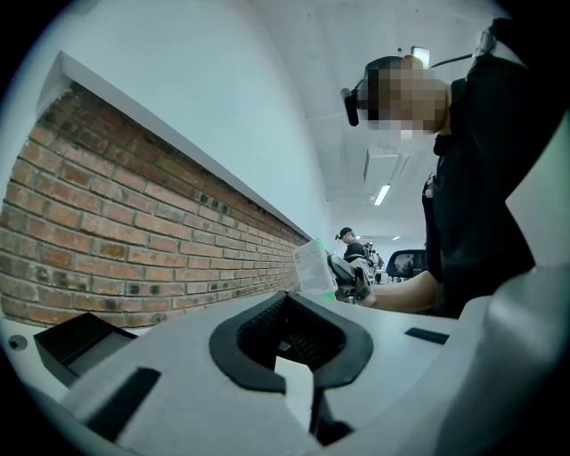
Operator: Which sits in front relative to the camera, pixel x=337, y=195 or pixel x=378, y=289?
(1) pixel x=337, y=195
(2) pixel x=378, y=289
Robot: (2)
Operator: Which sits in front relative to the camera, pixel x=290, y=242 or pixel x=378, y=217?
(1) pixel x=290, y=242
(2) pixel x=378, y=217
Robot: (1)
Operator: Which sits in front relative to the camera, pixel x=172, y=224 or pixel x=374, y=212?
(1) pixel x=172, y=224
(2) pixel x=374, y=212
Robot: (1)
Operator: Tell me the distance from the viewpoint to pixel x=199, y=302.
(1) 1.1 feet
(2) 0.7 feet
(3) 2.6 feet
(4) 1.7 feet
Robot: (4)
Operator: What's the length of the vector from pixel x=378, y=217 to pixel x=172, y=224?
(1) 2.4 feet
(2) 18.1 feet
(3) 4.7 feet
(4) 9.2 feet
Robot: (2)
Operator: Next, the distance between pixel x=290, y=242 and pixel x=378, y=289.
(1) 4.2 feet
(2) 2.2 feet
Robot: (1)
